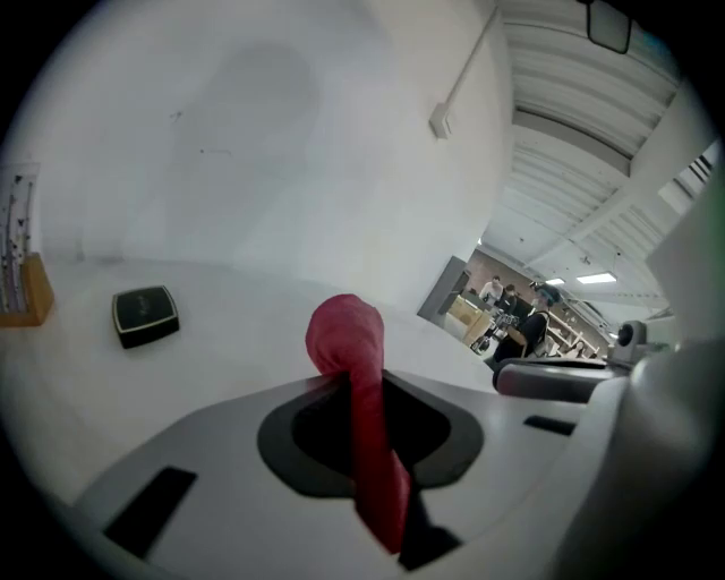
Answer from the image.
Which one is farther, camera-wise: pixel (x=327, y=190) or the cloth near (x=347, y=334)?
a) the cloth near (x=347, y=334)
b) pixel (x=327, y=190)
b
Could you tell me how far apart the cloth near (x=347, y=334) and pixel (x=494, y=265) really are?
a) 3.364m
b) 4.922m
b
Could you estimate how far pixel (x=304, y=263) is from the camera?
a) 0.358m
b) 0.655m
a
